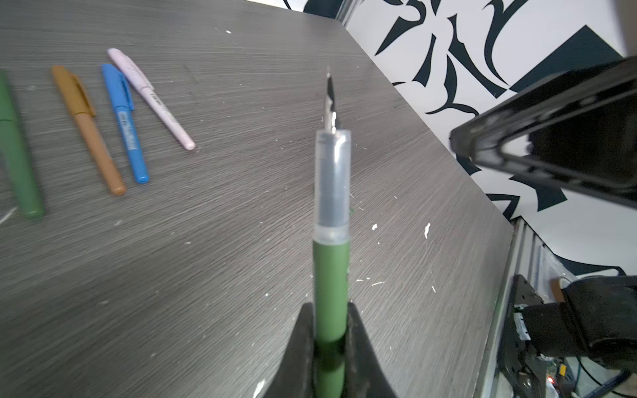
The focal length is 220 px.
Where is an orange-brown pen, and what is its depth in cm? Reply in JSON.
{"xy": [74, 93], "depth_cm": 20.9}
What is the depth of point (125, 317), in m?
0.16
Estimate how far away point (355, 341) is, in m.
0.07
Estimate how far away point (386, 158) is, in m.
0.42
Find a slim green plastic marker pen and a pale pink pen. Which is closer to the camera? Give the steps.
Slim green plastic marker pen: at (330, 311), depth ≈ 6.7 cm
Pale pink pen: at (124, 64), depth ≈ 24.8 cm
Compare the depths: 6.7 < 24.8
Closer to the camera: slim green plastic marker pen
